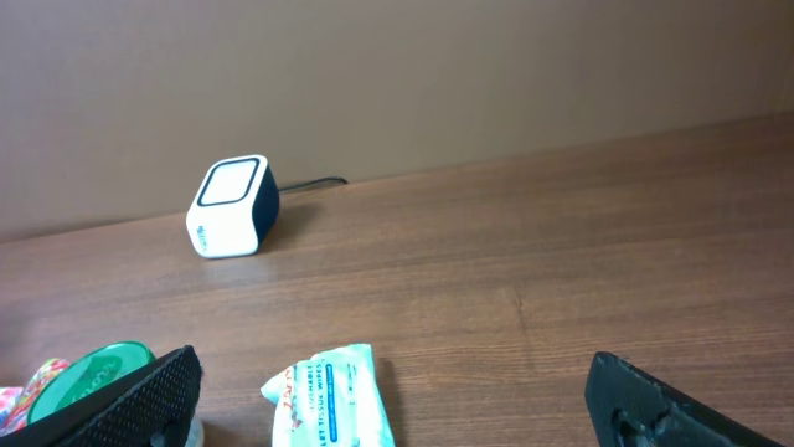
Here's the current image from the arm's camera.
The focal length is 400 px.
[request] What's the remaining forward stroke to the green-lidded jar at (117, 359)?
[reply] Roughly 112 millimeters.
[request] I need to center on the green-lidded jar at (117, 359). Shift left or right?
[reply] Left.
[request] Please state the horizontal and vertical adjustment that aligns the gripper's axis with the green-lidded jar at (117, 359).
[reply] Left: 168 millimeters; down: 105 millimeters.
